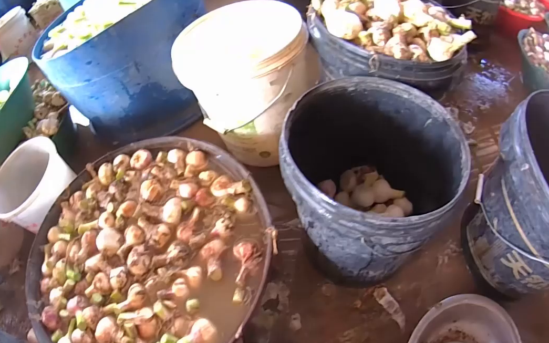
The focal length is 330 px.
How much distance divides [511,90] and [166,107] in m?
1.36

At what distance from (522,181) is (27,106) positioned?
1391 mm

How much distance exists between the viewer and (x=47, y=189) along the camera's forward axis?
0.70m

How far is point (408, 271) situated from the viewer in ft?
2.39

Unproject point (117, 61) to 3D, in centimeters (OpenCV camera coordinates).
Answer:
(-38.6, -30.1, 73.7)

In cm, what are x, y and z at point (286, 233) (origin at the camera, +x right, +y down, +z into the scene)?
(3.4, 16.7, 87.8)

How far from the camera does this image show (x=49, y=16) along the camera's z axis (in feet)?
5.32

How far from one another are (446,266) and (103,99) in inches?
40.57

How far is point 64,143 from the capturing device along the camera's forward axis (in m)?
1.09

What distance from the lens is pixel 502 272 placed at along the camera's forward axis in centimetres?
57.6

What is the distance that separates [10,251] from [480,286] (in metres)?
1.48

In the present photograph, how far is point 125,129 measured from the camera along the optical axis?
954 mm

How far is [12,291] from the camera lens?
2.642ft

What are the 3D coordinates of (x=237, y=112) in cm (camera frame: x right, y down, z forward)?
(-8.1, -13.5, 73.3)

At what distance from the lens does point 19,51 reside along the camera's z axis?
155.0 centimetres

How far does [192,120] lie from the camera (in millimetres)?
1023
